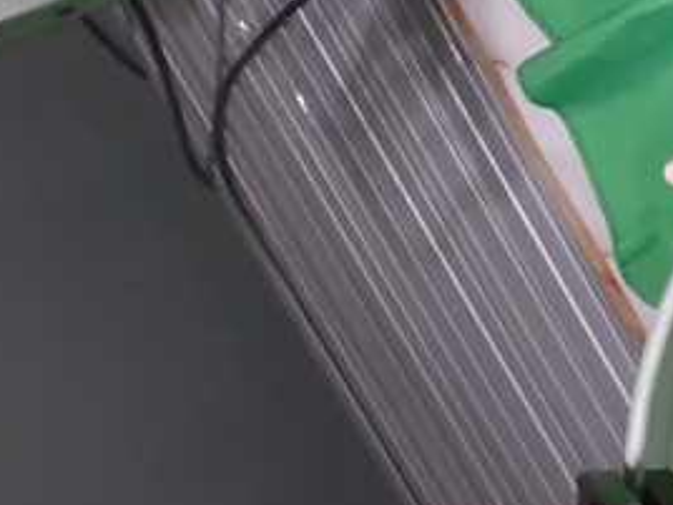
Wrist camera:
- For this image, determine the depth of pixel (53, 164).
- Estimated at 40.0 inches.
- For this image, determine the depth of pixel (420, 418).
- Estimated at 31.4 inches.
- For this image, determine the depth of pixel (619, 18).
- Estimated at 17.6 inches.
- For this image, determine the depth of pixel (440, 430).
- Estimated at 30.8 inches.
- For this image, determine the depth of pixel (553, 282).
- Estimated at 24.0 inches.
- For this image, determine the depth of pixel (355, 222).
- Estimated at 29.2 inches.
